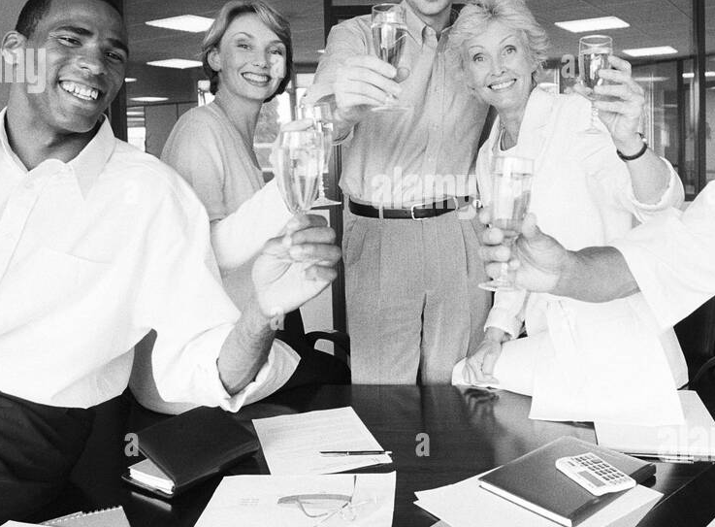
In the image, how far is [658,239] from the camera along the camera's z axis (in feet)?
5.62

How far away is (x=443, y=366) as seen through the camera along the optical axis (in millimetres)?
2704

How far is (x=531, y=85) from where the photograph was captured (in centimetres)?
245

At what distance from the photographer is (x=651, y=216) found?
6.38 feet

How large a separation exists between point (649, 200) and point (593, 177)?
0.26m

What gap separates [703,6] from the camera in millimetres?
5635

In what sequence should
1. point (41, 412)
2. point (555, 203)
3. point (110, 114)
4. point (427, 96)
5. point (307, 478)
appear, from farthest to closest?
point (110, 114) > point (427, 96) > point (555, 203) > point (41, 412) > point (307, 478)

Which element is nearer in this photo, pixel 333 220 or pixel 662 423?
pixel 662 423

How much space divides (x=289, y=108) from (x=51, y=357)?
16.3ft

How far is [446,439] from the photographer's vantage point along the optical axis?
1578 millimetres

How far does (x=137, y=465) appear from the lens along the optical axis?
146 centimetres

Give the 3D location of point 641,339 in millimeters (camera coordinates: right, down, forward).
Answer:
(684, 182, 1736)

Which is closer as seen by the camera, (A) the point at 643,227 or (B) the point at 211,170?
(A) the point at 643,227

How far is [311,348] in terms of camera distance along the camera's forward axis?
2.99 m

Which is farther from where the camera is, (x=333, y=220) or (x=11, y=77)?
(x=333, y=220)

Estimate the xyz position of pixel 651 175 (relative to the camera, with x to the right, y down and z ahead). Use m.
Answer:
(0.79, -0.24, 1.93)

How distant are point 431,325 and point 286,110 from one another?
4161 millimetres

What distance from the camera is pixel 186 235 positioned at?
187 cm

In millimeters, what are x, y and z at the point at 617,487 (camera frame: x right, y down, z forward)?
(451, 388, 1263)

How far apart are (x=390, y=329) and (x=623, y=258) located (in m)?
1.14

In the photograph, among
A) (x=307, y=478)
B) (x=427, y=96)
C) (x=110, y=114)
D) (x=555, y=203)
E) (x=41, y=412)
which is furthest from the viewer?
(x=110, y=114)

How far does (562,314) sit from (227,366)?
0.83 meters

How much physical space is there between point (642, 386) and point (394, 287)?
3.77 ft
